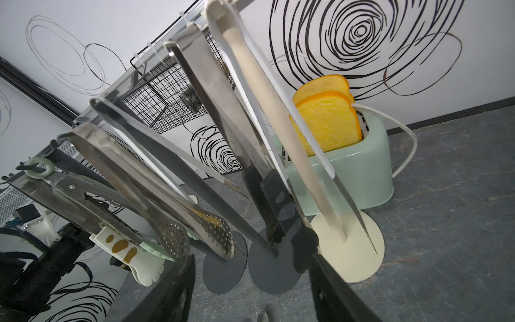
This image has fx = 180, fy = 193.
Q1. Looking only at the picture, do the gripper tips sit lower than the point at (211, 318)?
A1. Nope.

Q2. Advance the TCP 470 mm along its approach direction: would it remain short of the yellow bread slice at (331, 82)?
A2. nope

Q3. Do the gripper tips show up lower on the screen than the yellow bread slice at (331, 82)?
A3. Yep.

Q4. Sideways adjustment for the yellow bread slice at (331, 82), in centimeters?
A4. Something like 12.8 cm right.

